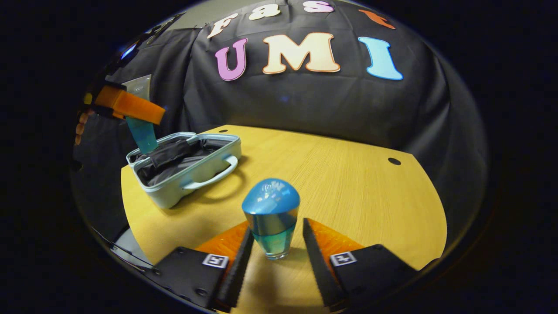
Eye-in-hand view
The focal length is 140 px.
**Question:** What distance is there between point (x=324, y=65) and the blue-capped bottle seen at (x=270, y=218)?
**Answer:** ~69.1cm.

**Question:** For my depth test, please say which of the blue-capped bottle seen at (x=270, y=218) and the tabletop seen at (x=348, y=175) is the farther object.
**Answer:** The tabletop.

**Question:** Is it the case that point (x=324, y=65) is closer to the camera than point (x=321, y=216)? Write 1 for yes and 0 for no.
**Answer:** 0

**Question:** How far is point (x=259, y=130) from me, looking through this camera?
**Answer:** ~75.2cm.

**Question:** depth from camera for point (x=360, y=173)
**Answer:** ~37.0cm.

**Question:** Estimate the camera's range to point (x=201, y=85).
**Answer:** ~77.1cm.

